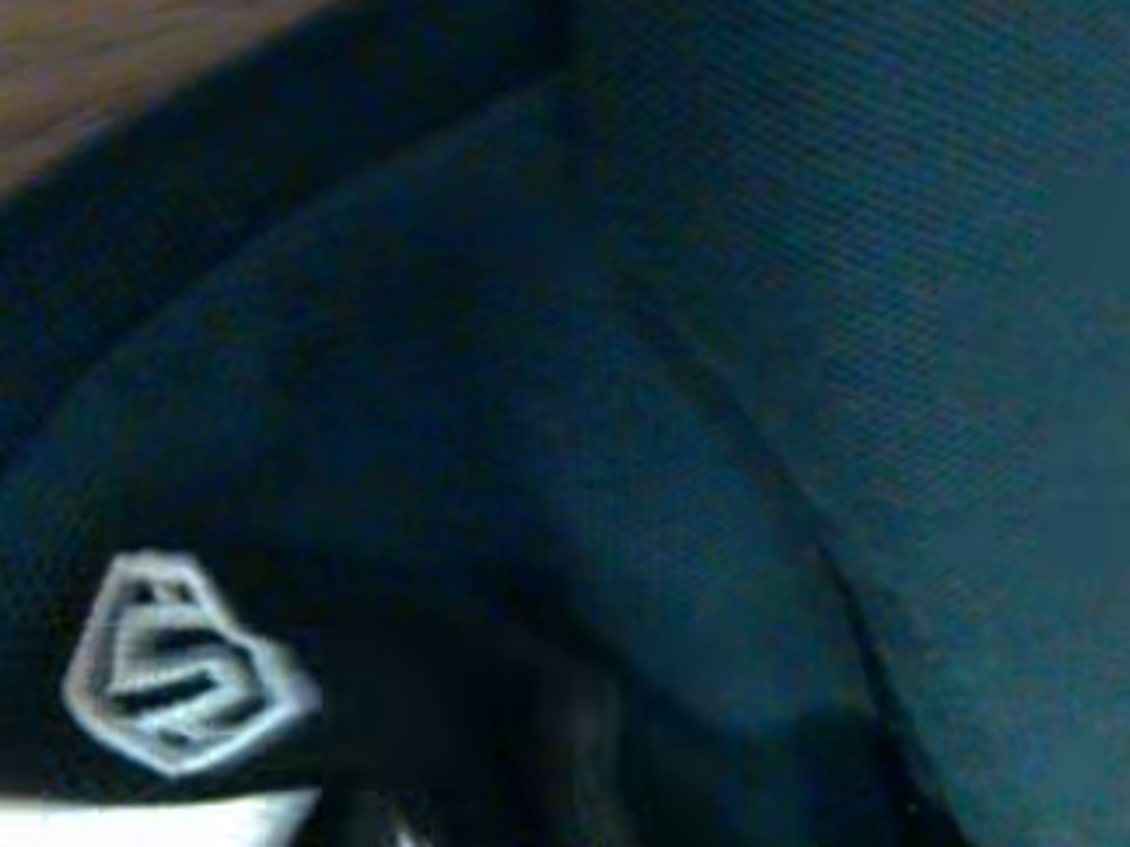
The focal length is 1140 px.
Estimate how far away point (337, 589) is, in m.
0.099
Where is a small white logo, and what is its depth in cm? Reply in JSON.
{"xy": [183, 670], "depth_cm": 9.6}
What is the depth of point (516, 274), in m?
0.099
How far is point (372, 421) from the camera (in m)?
0.099
